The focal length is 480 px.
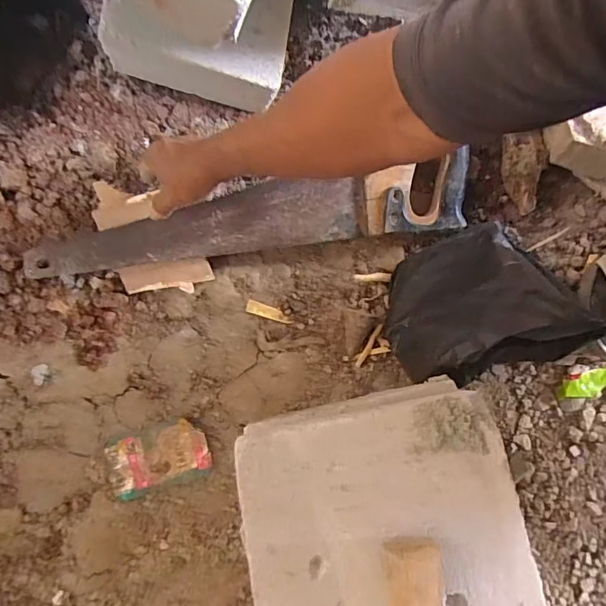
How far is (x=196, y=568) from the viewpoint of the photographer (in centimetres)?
56.4

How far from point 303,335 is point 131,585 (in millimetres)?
340

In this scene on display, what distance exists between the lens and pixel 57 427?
0.584m

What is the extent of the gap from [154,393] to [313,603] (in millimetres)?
329

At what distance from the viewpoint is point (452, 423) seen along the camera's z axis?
0.347 m

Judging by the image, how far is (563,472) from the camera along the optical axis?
1.797 feet

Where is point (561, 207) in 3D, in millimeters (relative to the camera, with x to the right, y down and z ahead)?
(336, -124, 593)

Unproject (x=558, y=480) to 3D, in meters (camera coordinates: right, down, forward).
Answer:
(0.299, 0.207, 0.546)

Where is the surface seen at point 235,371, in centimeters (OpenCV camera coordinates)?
(-8.0, 8.2, 58.6)

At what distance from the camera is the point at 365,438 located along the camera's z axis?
1.168 ft

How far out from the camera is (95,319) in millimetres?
582

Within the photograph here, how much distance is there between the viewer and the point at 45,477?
1.919 ft

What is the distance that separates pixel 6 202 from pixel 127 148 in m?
0.142

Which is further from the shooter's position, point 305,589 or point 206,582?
point 206,582

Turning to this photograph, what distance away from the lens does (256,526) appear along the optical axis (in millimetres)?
353

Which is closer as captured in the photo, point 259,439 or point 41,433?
point 259,439

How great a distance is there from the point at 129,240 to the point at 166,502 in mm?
307

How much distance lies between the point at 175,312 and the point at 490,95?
44.7 centimetres

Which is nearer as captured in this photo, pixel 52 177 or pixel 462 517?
pixel 462 517

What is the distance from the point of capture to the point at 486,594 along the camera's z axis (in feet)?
1.085

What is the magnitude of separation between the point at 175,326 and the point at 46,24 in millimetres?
418
